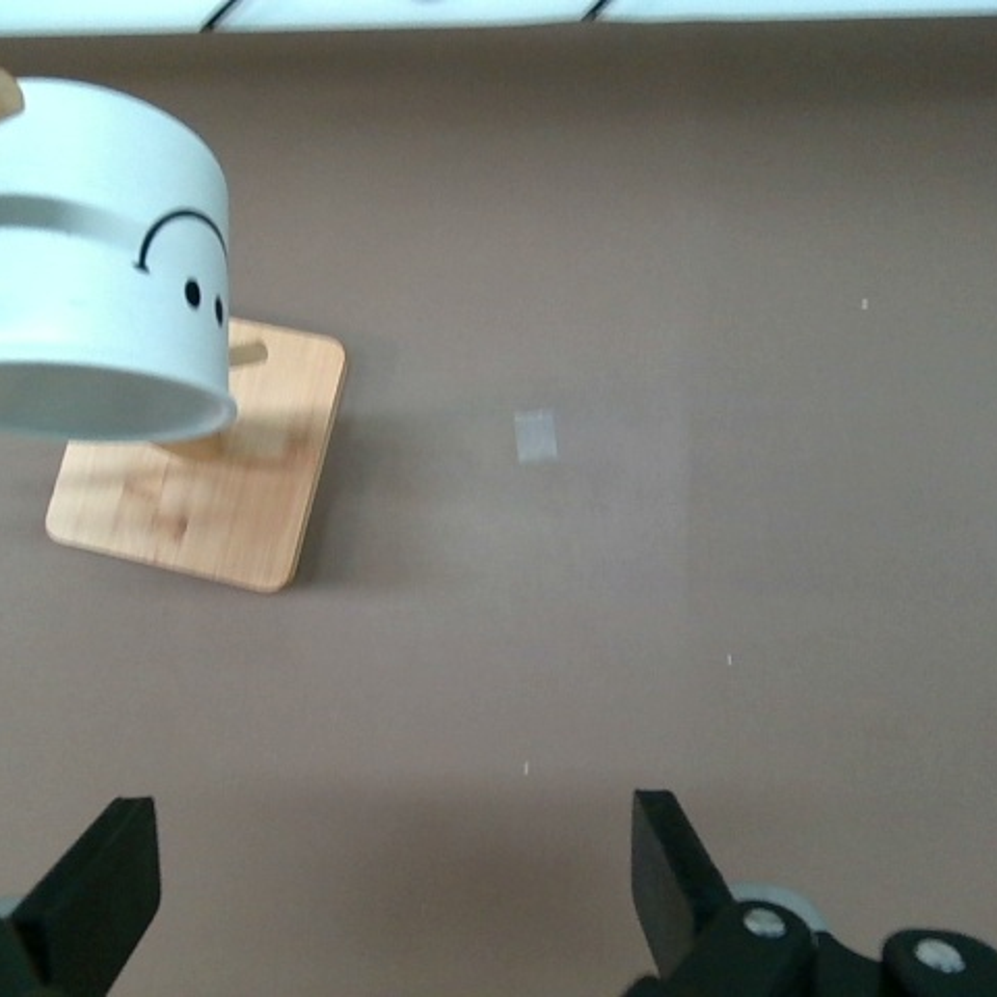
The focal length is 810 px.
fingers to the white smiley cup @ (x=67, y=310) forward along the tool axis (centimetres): 6
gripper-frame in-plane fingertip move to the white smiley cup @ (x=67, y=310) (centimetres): 9 left and 11 up
